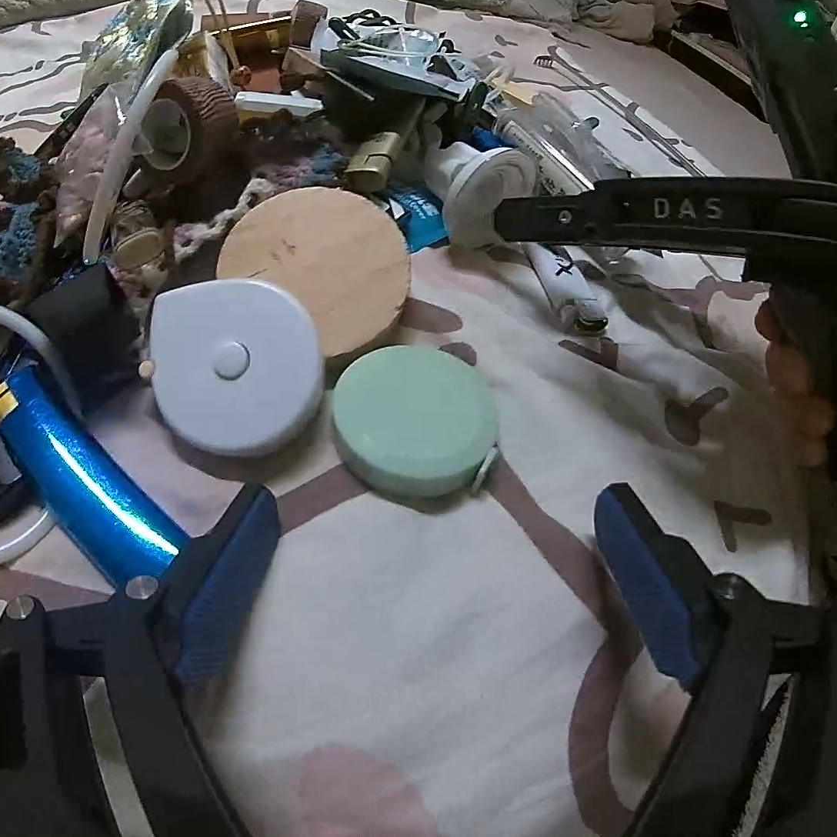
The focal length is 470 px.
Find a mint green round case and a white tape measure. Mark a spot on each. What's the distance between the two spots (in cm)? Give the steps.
Mint green round case: at (416, 424), depth ≈ 12.1 cm
White tape measure: at (235, 366), depth ≈ 11.3 cm
Difference across the image ≈ 4.8 cm
Depth difference = 12.1 - 11.3 = 0.8 cm
Distance = sqrt(difference across the image^2 + depth difference^2) = sqrt(4.8^2 + 0.8^2) = 4.9 cm
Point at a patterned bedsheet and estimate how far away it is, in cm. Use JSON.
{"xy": [438, 668], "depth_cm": 9.0}
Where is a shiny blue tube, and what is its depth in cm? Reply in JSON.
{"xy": [84, 465], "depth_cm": 9.0}
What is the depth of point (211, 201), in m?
0.14
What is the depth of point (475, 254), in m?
0.19
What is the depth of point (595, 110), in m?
0.38
